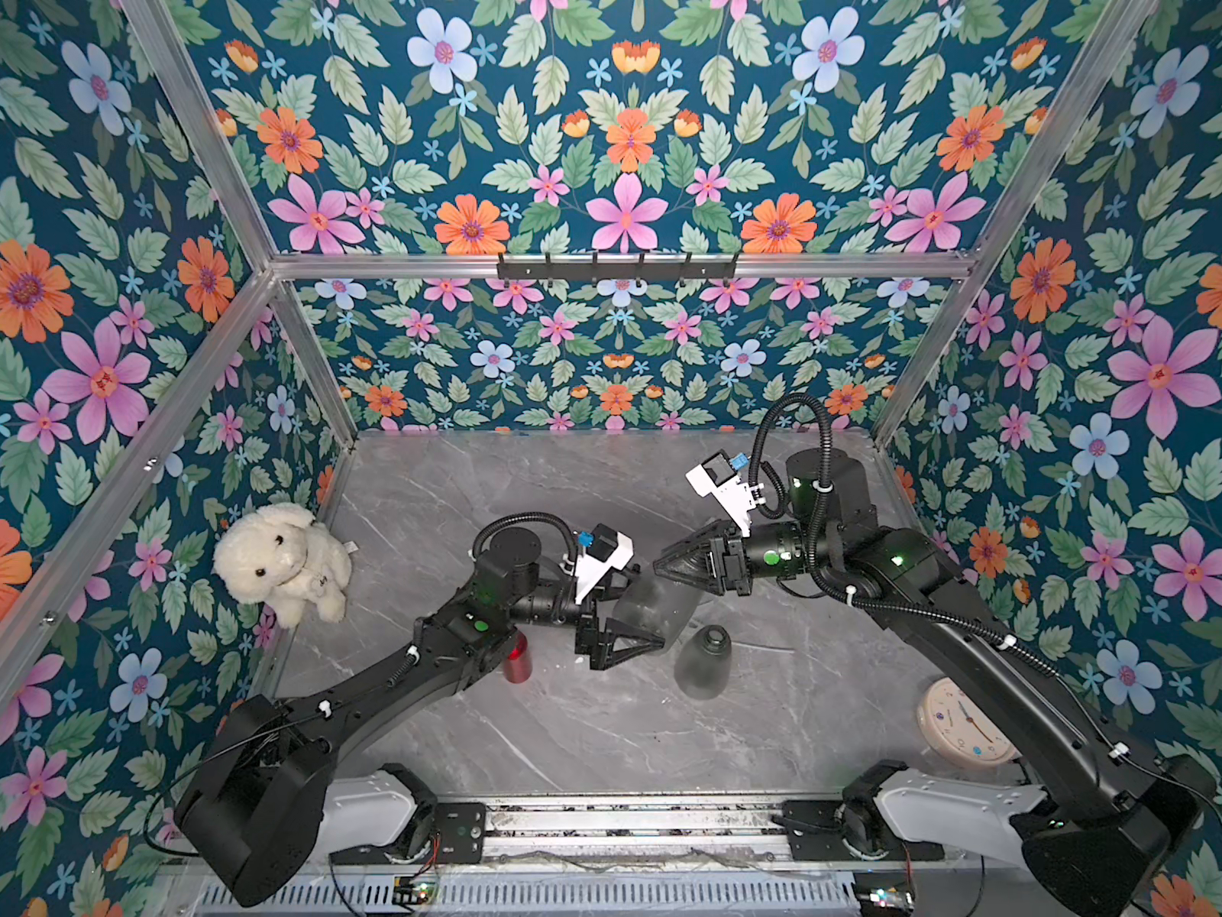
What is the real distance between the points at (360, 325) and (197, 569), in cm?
50.5
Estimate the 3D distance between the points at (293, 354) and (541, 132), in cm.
61.7
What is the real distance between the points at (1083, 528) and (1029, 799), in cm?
46.6
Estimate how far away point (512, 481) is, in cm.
114.7
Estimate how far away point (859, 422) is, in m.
1.250
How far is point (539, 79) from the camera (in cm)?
74.9
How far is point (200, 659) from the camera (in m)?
0.820
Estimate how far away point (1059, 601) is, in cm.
82.0
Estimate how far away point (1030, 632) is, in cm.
87.2
